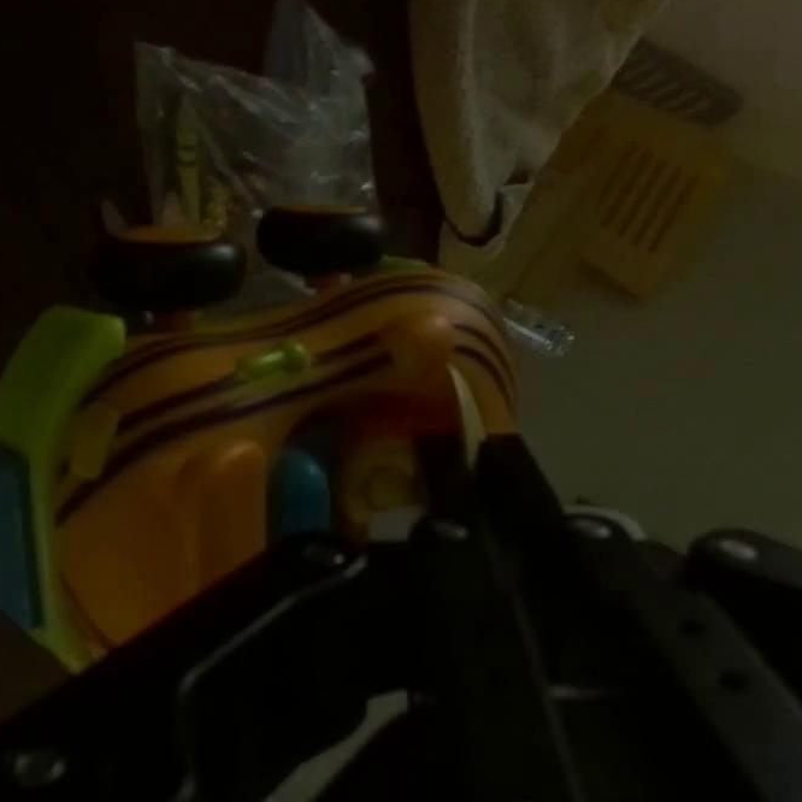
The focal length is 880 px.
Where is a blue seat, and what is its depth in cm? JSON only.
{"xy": [300, 493], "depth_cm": 15.0}
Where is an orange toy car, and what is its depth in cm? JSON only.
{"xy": [213, 442], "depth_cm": 14.5}
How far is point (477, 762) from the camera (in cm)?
7.4
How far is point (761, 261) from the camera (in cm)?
161.2
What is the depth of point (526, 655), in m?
0.092
